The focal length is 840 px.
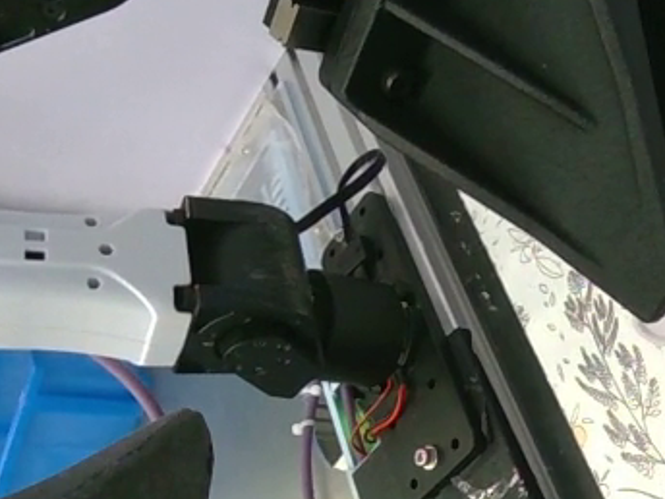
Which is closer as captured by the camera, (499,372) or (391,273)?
(499,372)

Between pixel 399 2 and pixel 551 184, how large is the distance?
0.046 m

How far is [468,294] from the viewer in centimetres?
47.0

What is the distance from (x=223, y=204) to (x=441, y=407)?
0.158 m

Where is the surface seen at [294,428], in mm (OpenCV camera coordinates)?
(-24, 123, 573)

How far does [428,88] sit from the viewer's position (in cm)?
17.9

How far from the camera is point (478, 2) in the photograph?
0.166 m

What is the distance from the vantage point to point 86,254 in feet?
1.293

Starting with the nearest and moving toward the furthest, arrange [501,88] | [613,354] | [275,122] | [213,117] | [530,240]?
[501,88] < [613,354] < [530,240] < [275,122] < [213,117]

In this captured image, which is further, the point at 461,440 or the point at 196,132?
the point at 196,132

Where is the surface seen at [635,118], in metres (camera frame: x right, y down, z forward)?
(0.053, -0.023, 0.143)

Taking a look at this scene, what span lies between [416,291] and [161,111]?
33.9cm

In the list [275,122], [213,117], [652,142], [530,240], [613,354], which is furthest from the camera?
[213,117]

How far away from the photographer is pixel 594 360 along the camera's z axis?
37.9 cm

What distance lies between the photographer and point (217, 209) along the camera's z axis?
43.5cm

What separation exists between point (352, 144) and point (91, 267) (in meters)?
0.254

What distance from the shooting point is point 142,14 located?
0.669m

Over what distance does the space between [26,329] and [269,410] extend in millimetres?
262

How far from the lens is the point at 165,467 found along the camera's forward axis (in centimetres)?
12.7

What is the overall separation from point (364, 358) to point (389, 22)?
315 millimetres

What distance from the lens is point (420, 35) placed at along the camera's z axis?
174 millimetres

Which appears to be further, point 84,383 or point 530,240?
point 84,383

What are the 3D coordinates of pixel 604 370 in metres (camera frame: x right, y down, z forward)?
(0.126, 0.056, 0.374)
